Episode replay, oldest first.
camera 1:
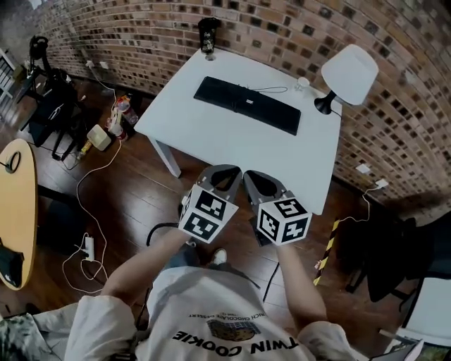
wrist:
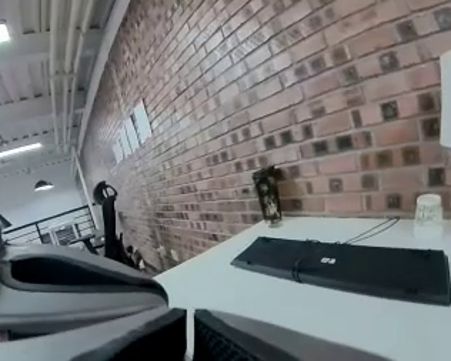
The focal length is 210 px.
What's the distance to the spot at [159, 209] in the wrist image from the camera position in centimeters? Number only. 173.7
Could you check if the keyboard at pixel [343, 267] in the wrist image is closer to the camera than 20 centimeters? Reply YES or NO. NO.
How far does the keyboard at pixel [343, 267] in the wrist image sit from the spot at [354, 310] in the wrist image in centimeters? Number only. 10.1
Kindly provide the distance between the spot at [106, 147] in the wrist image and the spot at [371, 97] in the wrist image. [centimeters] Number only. 288.7
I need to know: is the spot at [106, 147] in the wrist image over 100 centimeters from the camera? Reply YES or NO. YES.
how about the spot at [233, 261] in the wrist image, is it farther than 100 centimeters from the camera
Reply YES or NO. NO.
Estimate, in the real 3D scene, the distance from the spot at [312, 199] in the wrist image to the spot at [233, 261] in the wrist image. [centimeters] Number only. 38.8
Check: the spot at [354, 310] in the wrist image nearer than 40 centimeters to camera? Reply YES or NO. YES.
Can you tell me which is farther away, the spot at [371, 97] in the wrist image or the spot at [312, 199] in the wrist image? spot at [312, 199] in the wrist image
